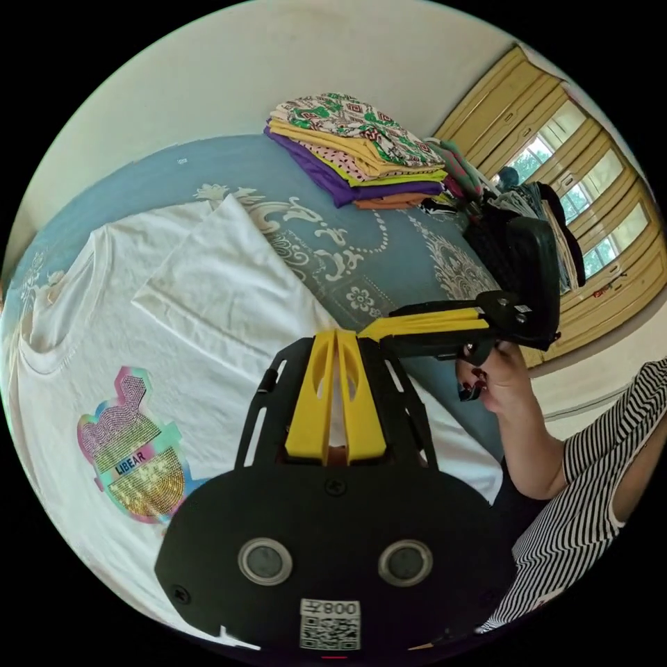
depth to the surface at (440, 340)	151 mm
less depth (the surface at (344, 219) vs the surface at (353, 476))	the surface at (353, 476)
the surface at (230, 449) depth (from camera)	132 mm
